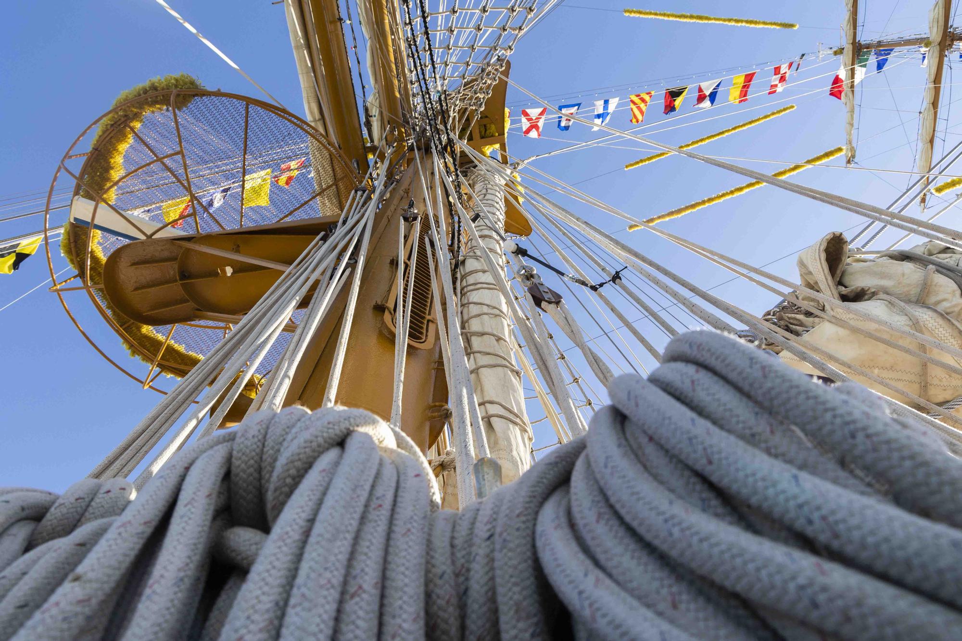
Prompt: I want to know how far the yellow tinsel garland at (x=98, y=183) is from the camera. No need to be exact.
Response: About 470cm from the camera.

